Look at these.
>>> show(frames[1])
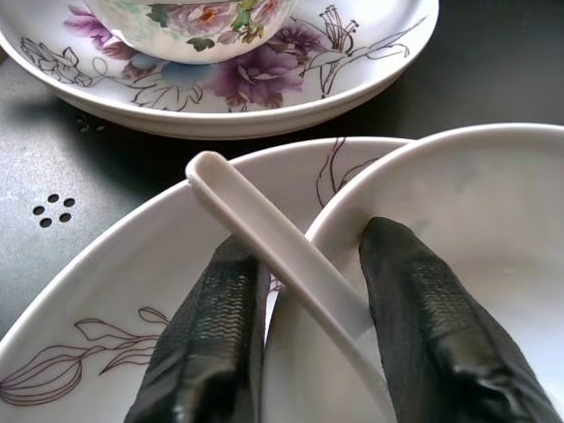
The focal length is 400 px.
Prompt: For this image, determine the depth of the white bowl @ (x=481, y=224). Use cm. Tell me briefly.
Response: Roughly 12.2 cm from the viewpoint.

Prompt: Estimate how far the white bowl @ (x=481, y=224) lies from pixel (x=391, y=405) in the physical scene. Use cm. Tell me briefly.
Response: 6.4 cm or so.

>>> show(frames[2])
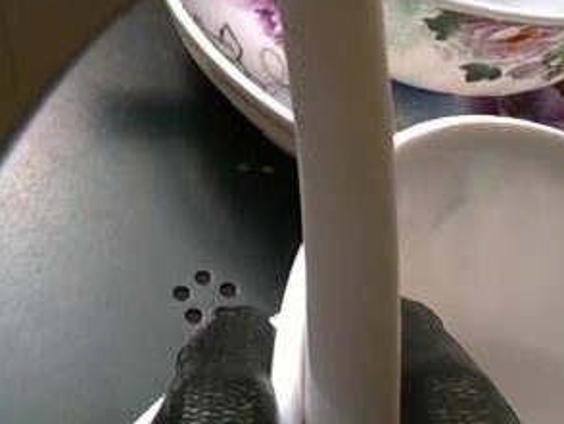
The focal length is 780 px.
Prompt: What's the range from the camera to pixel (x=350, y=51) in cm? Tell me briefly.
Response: Maybe 6.3 cm.

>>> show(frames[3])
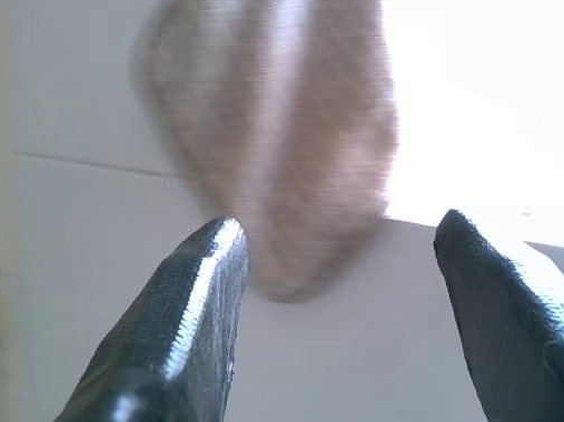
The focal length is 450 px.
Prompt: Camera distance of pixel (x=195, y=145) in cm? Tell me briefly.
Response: The depth is 32.6 cm.

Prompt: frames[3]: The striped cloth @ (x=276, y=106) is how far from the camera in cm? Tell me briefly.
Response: I'd say 29.3 cm.

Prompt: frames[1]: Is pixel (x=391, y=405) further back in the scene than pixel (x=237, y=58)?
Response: nope

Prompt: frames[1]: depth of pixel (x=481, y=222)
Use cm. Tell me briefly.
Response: Depth: 12.2 cm.

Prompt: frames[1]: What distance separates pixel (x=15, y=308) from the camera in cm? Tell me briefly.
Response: It's 13.6 cm away.

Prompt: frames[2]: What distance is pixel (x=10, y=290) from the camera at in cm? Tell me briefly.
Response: Depth: 19.0 cm.

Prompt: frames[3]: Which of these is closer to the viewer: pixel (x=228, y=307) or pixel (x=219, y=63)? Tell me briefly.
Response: Pixel (x=228, y=307) is closer.

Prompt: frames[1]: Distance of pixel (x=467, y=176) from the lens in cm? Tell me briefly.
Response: Looks like 11.4 cm.

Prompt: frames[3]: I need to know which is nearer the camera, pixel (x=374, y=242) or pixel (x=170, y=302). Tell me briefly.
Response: Pixel (x=170, y=302), by the look of it.

